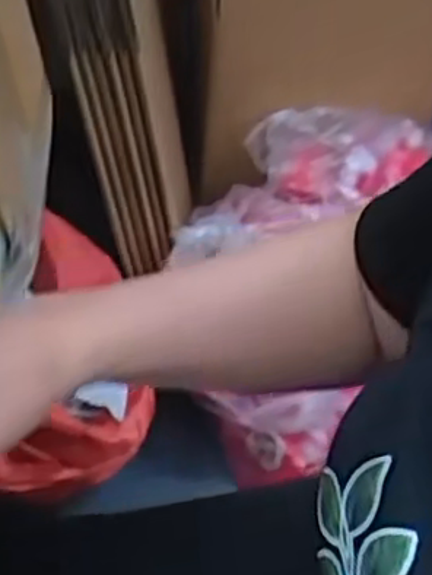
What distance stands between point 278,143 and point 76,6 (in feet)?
1.92

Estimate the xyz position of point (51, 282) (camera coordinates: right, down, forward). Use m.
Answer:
(-0.213, -0.007, 1.108)

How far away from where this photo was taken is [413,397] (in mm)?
297

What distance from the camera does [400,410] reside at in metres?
0.30

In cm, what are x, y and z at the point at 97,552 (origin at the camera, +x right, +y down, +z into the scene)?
(-8.7, 19.3, 62.8)

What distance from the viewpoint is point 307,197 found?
1.34 metres

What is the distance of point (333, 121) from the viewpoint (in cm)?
132.0

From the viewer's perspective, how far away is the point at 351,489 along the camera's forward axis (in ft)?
0.95

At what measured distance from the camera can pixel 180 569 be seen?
2.070 ft

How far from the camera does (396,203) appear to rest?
44.6 centimetres

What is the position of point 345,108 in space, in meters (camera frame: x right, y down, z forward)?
(0.198, -0.276, 1.357)

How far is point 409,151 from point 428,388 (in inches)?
43.24

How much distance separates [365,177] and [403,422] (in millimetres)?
1048

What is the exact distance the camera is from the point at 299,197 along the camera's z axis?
1344mm

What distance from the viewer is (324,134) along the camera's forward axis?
129.3 cm
